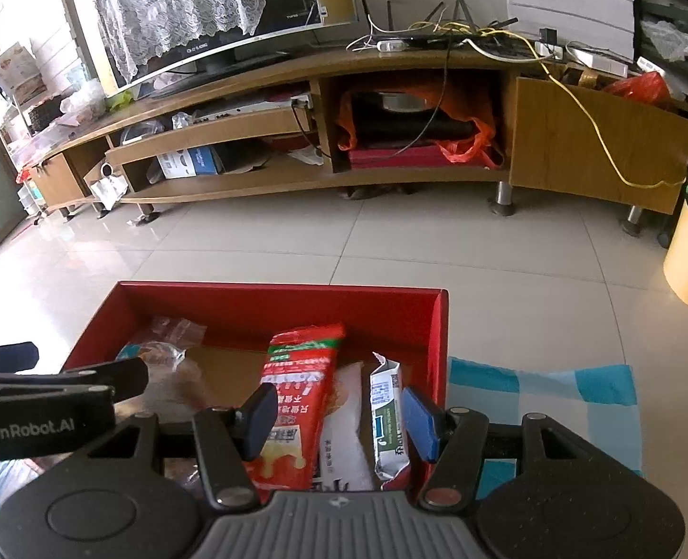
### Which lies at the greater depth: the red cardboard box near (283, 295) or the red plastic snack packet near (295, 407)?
red cardboard box

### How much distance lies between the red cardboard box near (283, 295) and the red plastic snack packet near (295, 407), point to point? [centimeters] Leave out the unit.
7.8

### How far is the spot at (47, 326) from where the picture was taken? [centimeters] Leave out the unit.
81.8

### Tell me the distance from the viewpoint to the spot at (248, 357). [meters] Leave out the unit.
0.283

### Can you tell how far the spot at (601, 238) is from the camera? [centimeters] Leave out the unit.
70.1

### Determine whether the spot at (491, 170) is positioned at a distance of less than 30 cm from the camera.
Nope.

